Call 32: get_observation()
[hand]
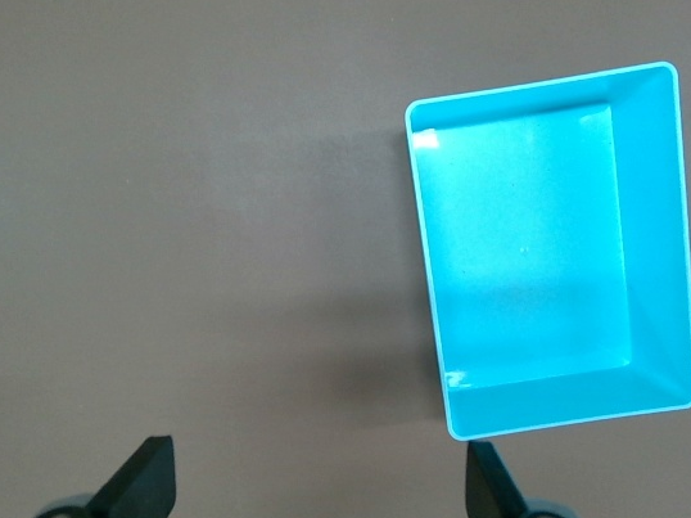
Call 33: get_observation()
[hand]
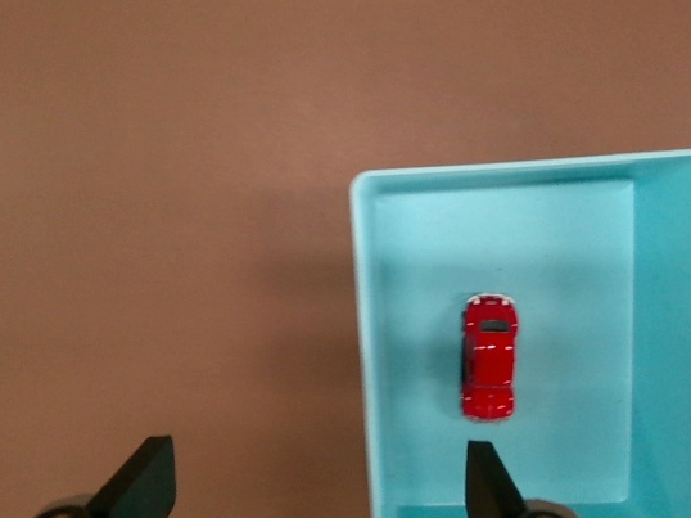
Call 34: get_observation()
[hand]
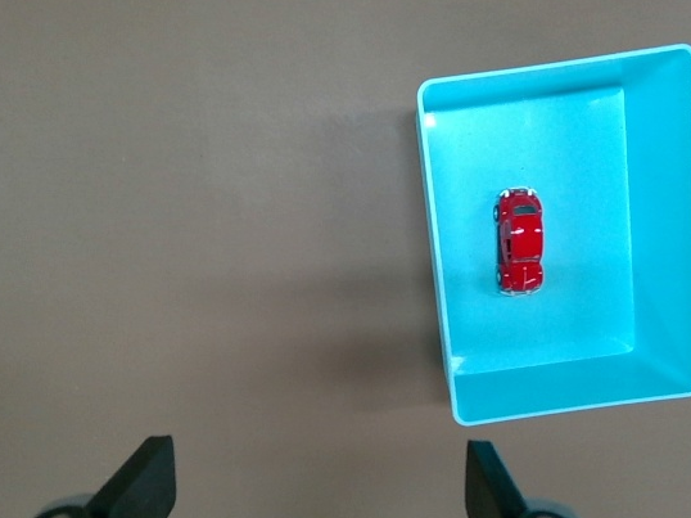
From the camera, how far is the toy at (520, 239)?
The depth is 50.2 cm.
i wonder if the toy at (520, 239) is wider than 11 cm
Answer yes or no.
No.
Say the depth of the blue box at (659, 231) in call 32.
Roughly 48.0 cm from the viewpoint.
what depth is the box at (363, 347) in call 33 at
Around 35.0 cm.
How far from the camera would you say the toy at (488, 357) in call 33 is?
It's about 40.3 cm away.
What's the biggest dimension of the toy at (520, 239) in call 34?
10.7 cm or so.
